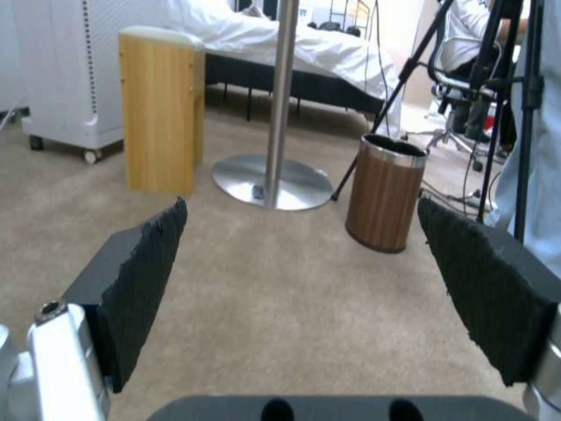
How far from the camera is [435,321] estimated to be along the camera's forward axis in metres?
0.696

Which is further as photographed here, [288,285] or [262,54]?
[262,54]

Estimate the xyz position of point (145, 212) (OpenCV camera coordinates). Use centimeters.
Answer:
(-43.5, 0.3, 90.3)

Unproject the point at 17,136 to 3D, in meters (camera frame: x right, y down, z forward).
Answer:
(-1.182, -0.252, 1.254)

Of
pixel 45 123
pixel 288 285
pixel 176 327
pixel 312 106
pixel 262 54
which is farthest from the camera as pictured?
pixel 312 106

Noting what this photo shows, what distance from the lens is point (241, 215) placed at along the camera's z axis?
3.198 feet

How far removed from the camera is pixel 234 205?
40.61 inches

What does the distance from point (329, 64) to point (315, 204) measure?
3.926 feet

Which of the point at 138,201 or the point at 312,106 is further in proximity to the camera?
the point at 312,106

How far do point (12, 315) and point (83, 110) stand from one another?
73.7 centimetres

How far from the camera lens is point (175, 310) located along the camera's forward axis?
0.602m

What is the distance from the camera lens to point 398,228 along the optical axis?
0.889 meters

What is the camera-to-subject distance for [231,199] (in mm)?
1063

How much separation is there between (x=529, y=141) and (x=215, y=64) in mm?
2027

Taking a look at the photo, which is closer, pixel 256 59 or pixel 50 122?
pixel 50 122

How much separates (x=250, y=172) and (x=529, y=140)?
3.127 ft

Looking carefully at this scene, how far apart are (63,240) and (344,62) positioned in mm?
1830

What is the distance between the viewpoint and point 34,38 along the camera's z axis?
39.67 inches

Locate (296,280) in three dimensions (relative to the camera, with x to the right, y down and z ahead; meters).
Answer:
(0.041, 0.136, 0.743)

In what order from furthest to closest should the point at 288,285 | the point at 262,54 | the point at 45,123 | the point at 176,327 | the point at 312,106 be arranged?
1. the point at 312,106
2. the point at 262,54
3. the point at 45,123
4. the point at 288,285
5. the point at 176,327

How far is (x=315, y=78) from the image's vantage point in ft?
6.845

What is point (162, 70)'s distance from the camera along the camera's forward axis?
908 mm

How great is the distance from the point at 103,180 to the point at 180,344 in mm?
739
